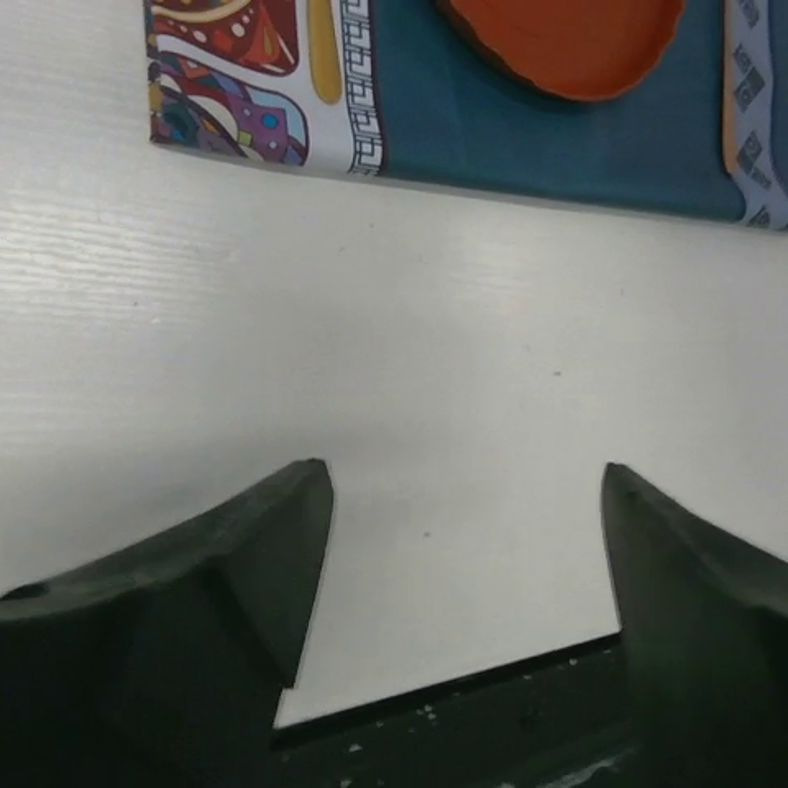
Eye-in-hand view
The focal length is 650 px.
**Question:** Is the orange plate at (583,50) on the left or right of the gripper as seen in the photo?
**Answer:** Right.

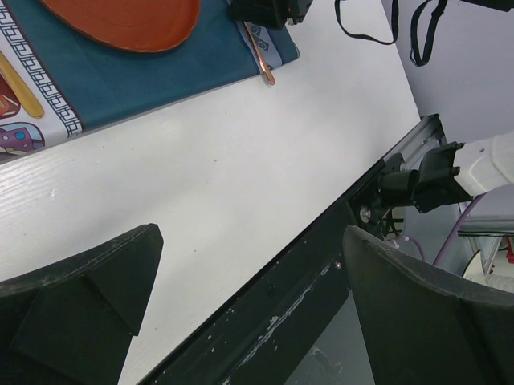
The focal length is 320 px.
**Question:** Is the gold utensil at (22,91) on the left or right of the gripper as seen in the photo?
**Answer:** Left.

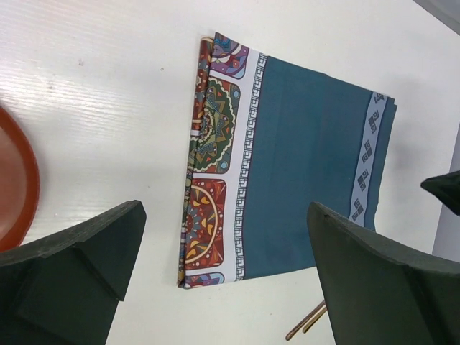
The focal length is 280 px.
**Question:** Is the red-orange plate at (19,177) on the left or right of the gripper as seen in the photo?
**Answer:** Left.

